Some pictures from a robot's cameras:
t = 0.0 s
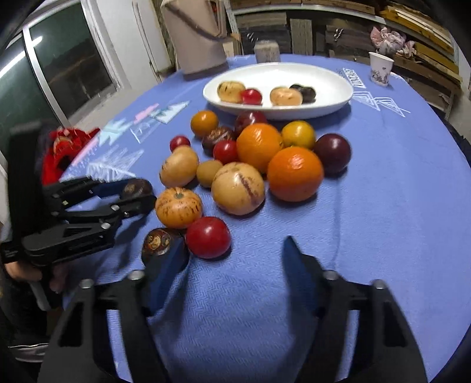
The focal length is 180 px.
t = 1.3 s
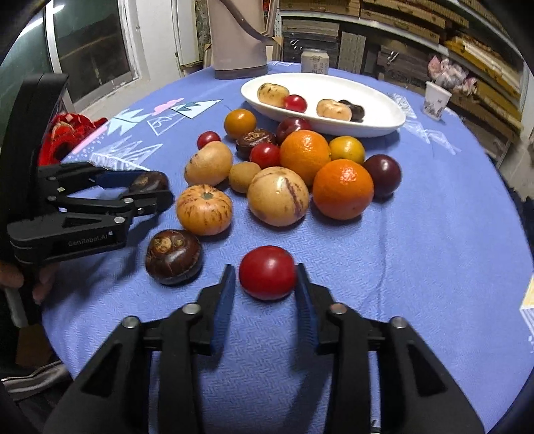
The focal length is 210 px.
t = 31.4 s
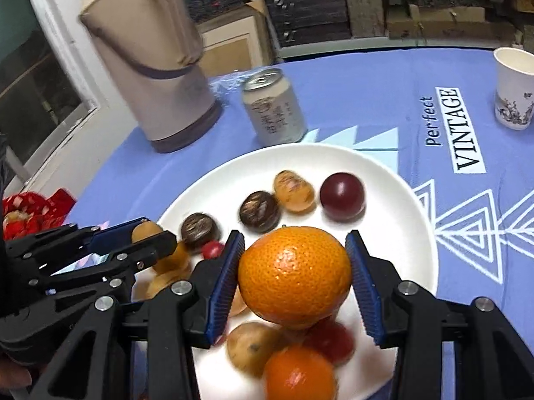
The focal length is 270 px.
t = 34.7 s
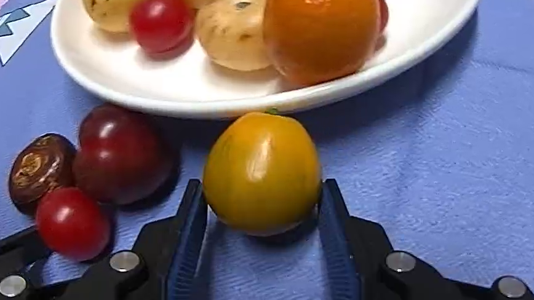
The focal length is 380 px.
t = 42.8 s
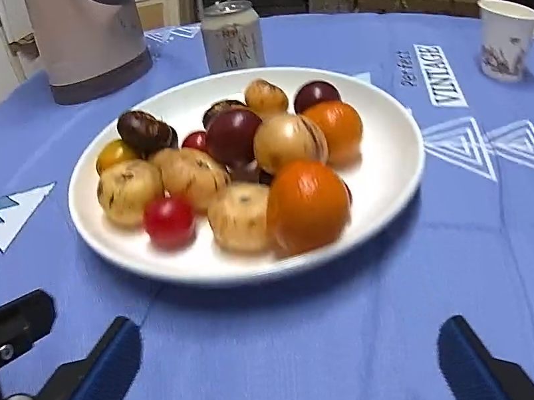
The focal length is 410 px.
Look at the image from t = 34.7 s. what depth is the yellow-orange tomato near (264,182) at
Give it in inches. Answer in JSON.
{"estimate_in": 4}
